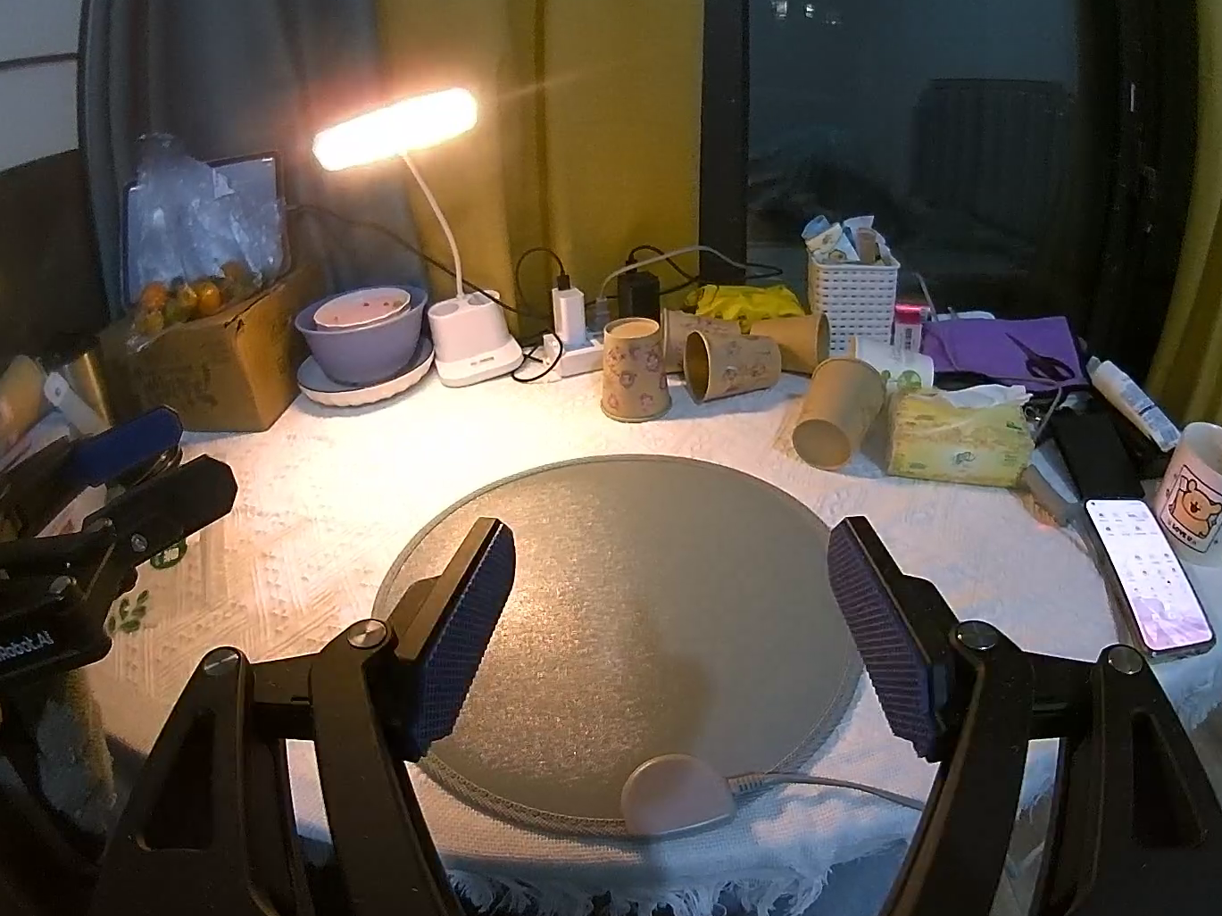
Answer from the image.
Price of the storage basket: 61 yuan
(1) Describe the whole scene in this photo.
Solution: A robot gripper with dark jaws reaches over a cluttered table with a round grey mat in the middle. Behind the mat are a lit desk lamp, bowls, a cardboard box with fruit, several paper cups and a pack of tissues. Curtains and a dark window are in the background, and a phone with its screen on lies at the right.
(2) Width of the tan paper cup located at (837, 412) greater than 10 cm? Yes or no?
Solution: no
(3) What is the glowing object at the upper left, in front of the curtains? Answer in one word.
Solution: Lamp
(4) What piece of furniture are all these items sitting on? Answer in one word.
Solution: Table
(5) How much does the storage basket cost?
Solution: The storage basket costs 61 yuan.
